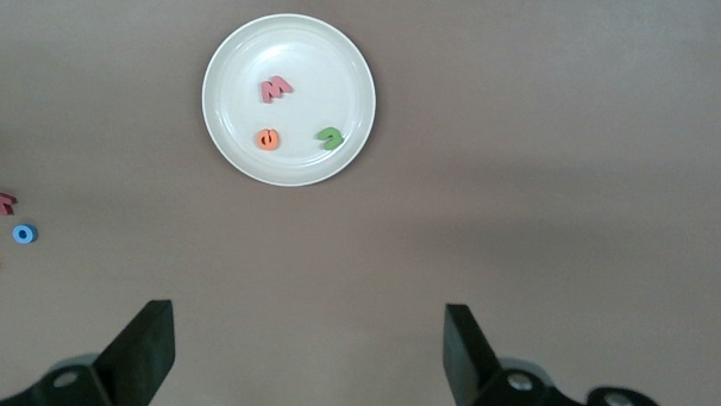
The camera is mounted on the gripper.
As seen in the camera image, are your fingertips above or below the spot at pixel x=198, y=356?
above
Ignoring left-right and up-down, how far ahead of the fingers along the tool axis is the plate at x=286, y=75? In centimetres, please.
39.2 centimetres
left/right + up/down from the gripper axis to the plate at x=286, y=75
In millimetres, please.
left 53 millimetres, then up 98 millimetres
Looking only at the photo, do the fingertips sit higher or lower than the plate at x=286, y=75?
lower
